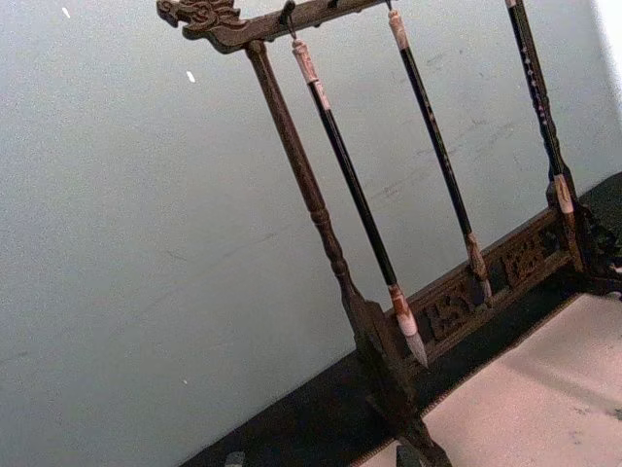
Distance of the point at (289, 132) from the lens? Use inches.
That's 9.5 in.

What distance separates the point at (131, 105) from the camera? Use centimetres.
Estimated at 34.4 cm.

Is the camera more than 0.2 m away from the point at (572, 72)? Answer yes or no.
yes

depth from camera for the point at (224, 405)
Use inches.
It's about 15.6 in away.

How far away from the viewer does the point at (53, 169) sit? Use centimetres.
About 32.8 cm.

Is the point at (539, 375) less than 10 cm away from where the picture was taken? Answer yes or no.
no

